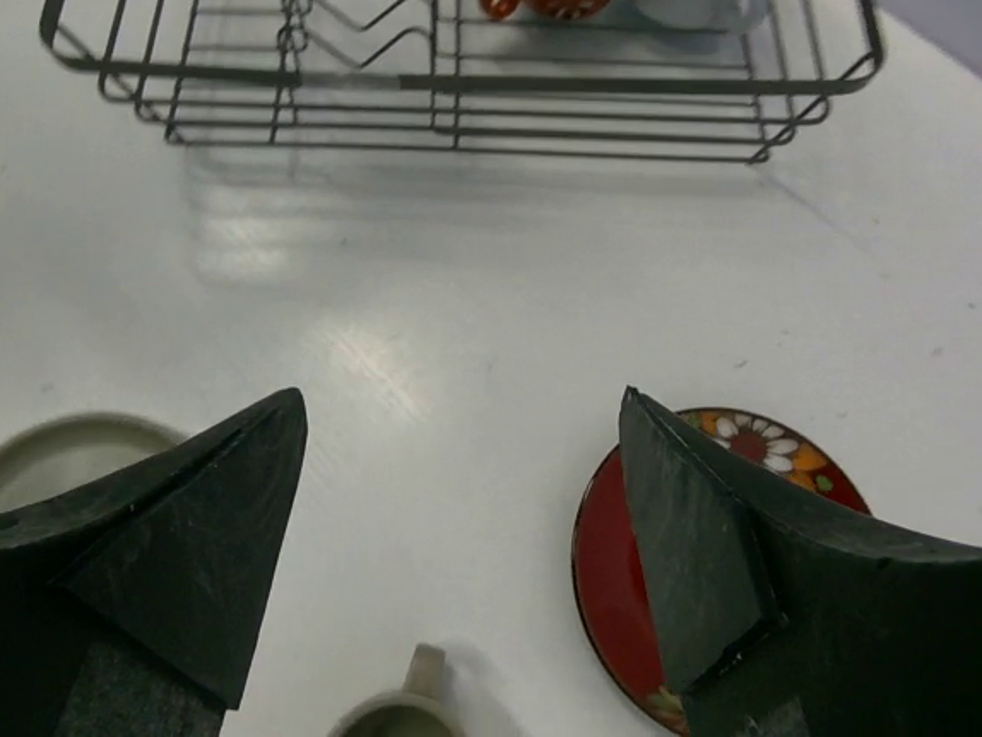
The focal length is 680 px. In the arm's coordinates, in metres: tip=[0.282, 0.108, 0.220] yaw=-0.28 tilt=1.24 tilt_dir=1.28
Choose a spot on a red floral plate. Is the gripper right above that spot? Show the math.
Red floral plate: pixel (609, 583)
Where the gripper would land: (457, 506)
Error right in the image ~ 0.075 m
Error up in the image ~ -0.038 m
Image right, in the arm's axes = (cos(yaw), sin(yaw)) = (cos(-0.28), sin(-0.28)) = (0.961, -0.276)
Image up, in the arm's axes = (-sin(yaw), cos(yaw)) = (0.276, 0.961)
Move = error right * image right + error up * image up = 0.075 * (0.961, -0.276) + (-0.038) * (0.276, 0.961) = (0.062, -0.057) m
New position = tip + move = (0.282, 0.108) + (0.062, -0.057) = (0.344, 0.051) m
Length of the move = sqrt(0.062**2 + (-0.057)**2) = 0.084 m
Lined up (within 0.02 m)? 0.084 >= 0.02, so no
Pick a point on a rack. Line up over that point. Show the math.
Rack: pixel (248, 31)
Where the gripper would land: (457, 506)
Error right in the image ~ -0.149 m
Error up in the image ~ 0.308 m
Image right, in the arm's axes = (cos(yaw), sin(yaw)) = (cos(-0.28), sin(-0.28)) = (0.961, -0.276)
Image up, in the arm's axes = (-sin(yaw), cos(yaw)) = (0.276, 0.961)
Move = error right * image right + error up * image up = -0.149 * (0.961, -0.276) + 0.308 * (0.276, 0.961) = (-0.058, 0.337) m
New position = tip + move = (0.282, 0.108) + (-0.058, 0.337) = (0.224, 0.445) m
Length of the move = sqrt((-0.058)**2 + 0.337**2) = 0.342 m
Lined up before the move (within 0.02 m)? 0.342 >= 0.02, so no
